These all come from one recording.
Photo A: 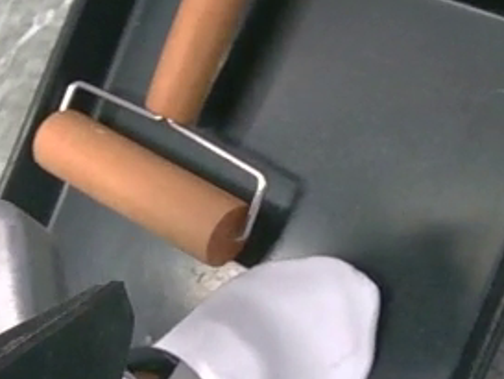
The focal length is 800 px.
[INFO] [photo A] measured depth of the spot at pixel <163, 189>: 0.344 metres
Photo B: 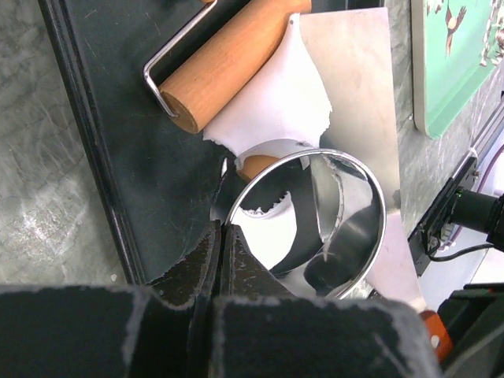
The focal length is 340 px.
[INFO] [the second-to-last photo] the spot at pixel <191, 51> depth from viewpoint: 0.344 metres
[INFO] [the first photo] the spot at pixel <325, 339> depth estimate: 0.325 metres
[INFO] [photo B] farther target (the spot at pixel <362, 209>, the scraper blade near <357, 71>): the scraper blade near <357, 71>
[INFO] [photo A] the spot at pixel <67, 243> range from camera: 0.403 metres
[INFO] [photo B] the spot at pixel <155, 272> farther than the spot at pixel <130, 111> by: 0.039 metres
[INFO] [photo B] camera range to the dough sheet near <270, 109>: 0.183 metres
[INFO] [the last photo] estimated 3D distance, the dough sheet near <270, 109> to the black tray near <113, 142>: 0.084 metres
